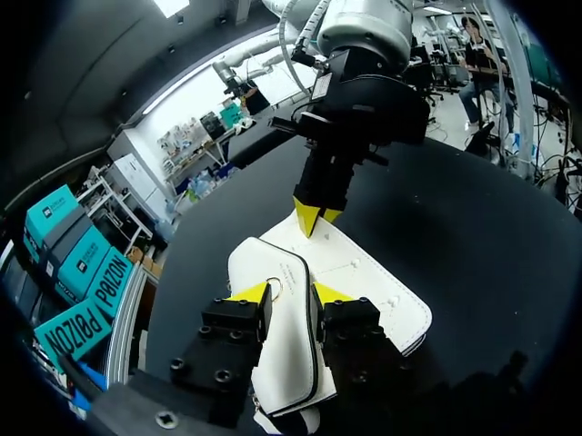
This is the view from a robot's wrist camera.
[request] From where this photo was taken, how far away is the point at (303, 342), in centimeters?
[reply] 11.3
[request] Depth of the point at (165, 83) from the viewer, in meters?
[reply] 2.776
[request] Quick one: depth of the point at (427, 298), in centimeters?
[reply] 12.7
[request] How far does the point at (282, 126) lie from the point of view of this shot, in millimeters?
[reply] 142
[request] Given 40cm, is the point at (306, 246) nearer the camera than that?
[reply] yep
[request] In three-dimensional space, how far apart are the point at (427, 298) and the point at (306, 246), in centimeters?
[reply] 12.8
